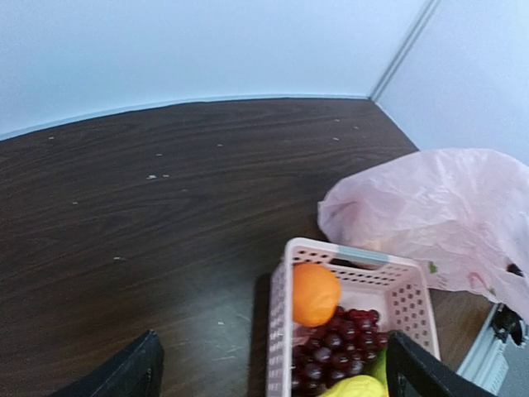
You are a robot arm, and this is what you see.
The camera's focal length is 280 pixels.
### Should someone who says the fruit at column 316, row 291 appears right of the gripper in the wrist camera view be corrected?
no

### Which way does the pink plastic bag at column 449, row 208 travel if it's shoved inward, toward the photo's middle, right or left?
left

